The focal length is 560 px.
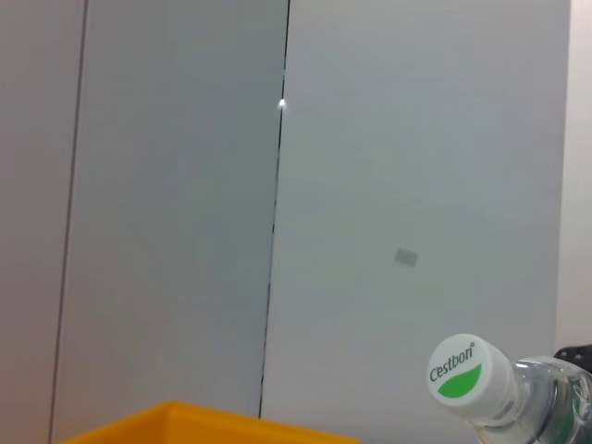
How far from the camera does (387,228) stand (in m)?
0.84

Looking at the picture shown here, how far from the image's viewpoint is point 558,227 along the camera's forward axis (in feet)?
2.57

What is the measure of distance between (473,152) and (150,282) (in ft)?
1.62

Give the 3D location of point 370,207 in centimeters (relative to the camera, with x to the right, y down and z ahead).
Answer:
(12.1, -2.6, 84.4)

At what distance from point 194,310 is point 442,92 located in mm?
472

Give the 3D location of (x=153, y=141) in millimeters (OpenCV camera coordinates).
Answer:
(-141, -86, 583)

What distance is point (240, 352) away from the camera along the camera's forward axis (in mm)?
796

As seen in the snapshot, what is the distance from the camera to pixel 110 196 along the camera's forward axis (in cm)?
52.7

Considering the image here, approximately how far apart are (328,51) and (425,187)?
10.07 inches

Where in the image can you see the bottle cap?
(468, 375)

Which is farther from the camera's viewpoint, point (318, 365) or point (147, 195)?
point (318, 365)

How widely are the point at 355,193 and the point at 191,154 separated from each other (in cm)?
29.2

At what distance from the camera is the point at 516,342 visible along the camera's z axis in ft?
2.58

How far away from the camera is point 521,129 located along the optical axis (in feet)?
2.62

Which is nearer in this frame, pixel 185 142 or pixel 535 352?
pixel 185 142

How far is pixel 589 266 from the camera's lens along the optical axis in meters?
1.88

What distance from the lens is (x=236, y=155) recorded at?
2.461ft

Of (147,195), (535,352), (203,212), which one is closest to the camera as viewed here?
(147,195)
